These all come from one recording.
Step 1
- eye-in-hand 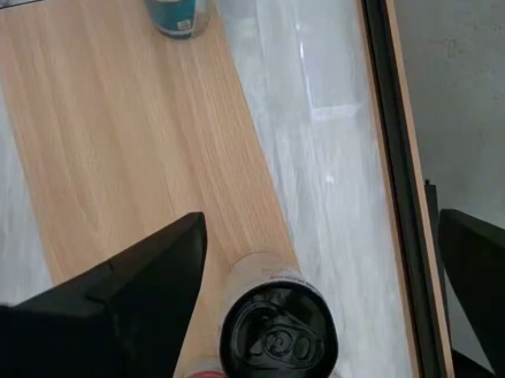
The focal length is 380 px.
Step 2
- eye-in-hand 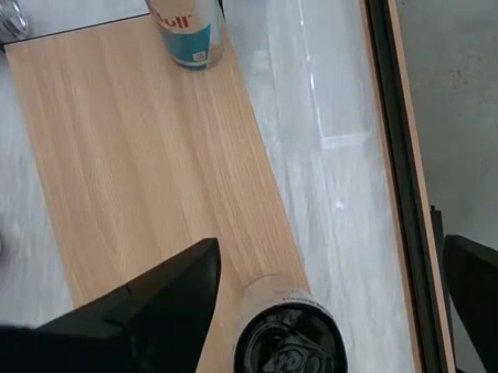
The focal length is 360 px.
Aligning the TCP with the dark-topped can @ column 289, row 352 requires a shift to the left.
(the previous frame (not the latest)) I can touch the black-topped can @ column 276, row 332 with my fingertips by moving 1.4 cm to the left, 6.8 cm down and 3.3 cm forward.
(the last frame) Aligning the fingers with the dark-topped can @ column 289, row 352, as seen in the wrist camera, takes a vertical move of 6.8 cm down.
